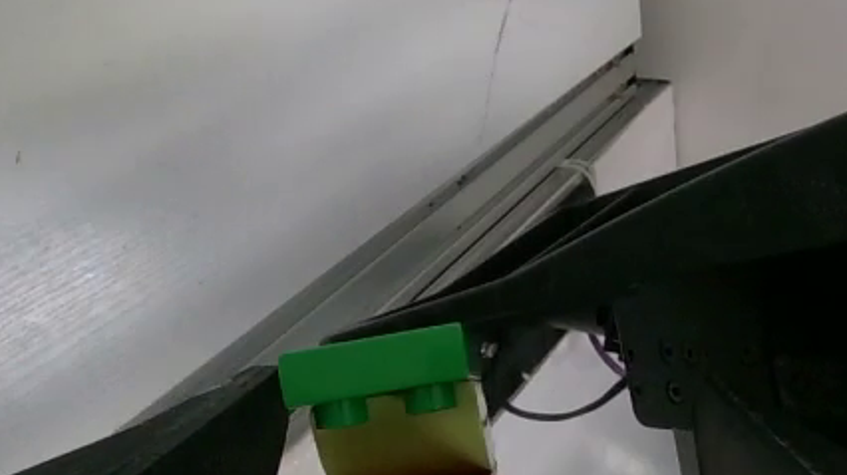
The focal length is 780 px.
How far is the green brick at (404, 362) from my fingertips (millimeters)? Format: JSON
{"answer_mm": 22}
